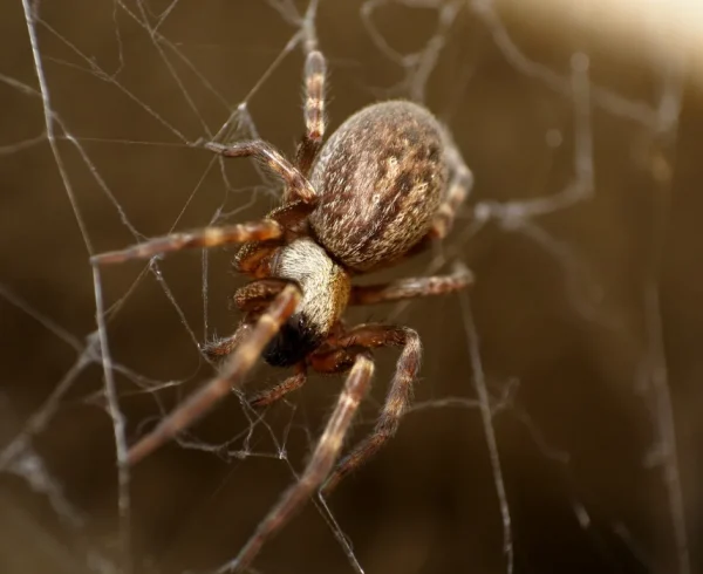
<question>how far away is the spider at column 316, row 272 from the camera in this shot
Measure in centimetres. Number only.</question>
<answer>3.4</answer>
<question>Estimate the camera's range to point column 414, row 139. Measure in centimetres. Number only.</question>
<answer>3.4</answer>
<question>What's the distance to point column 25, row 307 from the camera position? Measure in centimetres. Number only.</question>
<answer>4.1</answer>
